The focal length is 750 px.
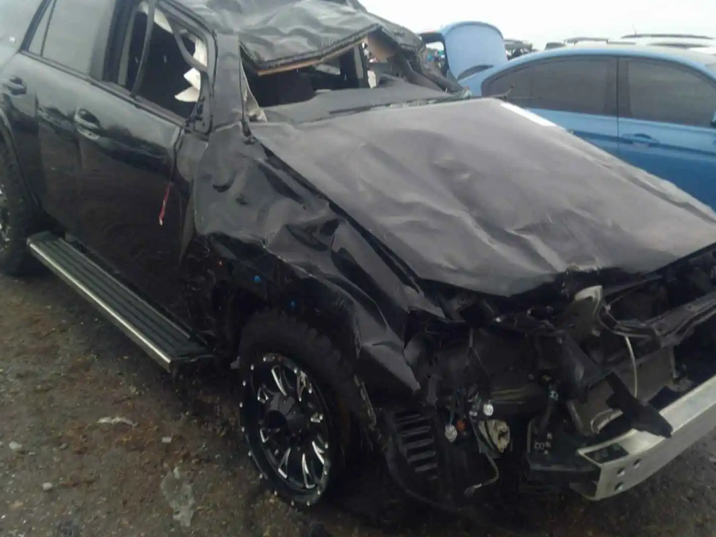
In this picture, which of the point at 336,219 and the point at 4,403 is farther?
the point at 4,403

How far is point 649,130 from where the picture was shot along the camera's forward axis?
5.77 metres

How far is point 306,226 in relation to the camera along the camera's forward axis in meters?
2.66

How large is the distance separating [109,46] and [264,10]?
816 mm

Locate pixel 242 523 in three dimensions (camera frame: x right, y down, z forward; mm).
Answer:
(-445, 980, 2946)

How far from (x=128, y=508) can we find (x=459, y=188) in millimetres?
1806

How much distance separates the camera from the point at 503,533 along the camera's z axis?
2949 mm

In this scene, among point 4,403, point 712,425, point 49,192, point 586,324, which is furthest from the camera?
point 49,192

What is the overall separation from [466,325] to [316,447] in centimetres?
84

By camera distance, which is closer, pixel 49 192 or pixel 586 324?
pixel 586 324

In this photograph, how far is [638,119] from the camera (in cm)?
589

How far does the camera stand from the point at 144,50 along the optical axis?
3.60 metres

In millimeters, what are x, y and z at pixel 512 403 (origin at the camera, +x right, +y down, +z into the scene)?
(475, 412, 2336)

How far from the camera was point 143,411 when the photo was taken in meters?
3.70

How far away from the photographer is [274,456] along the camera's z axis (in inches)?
122

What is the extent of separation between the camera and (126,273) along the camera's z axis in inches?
152

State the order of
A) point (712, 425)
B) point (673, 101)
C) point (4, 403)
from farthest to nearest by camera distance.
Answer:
point (673, 101)
point (4, 403)
point (712, 425)

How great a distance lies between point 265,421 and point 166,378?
3.77ft

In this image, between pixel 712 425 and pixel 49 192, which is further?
pixel 49 192

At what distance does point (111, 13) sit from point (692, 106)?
419cm

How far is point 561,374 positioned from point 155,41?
257cm

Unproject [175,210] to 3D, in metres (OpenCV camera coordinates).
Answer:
(-0.78, -0.25, 3.23)

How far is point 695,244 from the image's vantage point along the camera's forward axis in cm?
285
